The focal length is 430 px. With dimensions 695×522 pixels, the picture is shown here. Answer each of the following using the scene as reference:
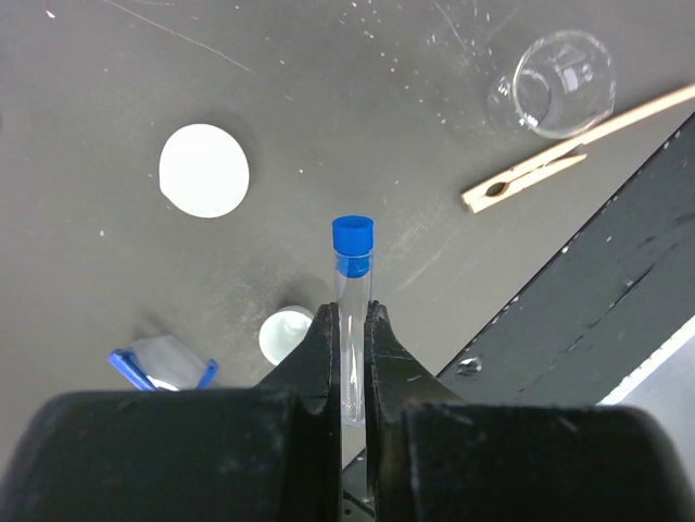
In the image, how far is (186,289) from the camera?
0.348 meters

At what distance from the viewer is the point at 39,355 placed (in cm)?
36.6

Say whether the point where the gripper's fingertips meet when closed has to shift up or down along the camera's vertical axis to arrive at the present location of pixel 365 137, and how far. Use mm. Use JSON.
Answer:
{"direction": "up", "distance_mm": 112}

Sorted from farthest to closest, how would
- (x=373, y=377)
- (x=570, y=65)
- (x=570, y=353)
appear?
(x=570, y=353) > (x=570, y=65) > (x=373, y=377)

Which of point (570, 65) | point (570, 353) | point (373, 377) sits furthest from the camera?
point (570, 353)

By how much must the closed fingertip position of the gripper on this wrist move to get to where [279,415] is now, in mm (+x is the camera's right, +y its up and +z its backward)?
(-7, 6, 114)

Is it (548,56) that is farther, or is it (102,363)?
(102,363)

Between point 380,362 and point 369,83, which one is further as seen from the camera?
point 369,83

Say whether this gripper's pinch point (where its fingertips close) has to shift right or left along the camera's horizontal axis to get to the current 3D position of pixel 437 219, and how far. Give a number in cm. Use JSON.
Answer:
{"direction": "right", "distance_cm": 6.4}

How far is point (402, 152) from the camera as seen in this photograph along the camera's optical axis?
318mm

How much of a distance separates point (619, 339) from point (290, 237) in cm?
27.7

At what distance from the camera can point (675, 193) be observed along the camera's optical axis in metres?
0.314

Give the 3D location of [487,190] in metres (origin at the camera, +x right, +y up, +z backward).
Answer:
(0.100, 0.053, -0.315)

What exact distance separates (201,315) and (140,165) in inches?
5.04

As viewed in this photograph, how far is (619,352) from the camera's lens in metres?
0.342

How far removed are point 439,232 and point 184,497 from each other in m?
0.313

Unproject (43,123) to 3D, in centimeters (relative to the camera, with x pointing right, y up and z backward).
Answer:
(-23.7, 10.6, -32.2)

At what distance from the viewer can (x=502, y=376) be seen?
35.2 cm

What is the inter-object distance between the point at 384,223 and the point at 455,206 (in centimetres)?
5.6

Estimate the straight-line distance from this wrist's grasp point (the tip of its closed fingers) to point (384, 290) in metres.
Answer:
0.194

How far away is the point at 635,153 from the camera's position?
1.020 feet

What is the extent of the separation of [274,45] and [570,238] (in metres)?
0.266

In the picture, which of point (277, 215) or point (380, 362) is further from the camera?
point (277, 215)

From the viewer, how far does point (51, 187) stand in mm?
333

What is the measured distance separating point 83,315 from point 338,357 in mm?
344

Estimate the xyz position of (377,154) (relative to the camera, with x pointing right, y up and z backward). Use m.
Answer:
(0.018, 0.080, -0.319)

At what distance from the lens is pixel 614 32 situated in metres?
0.294
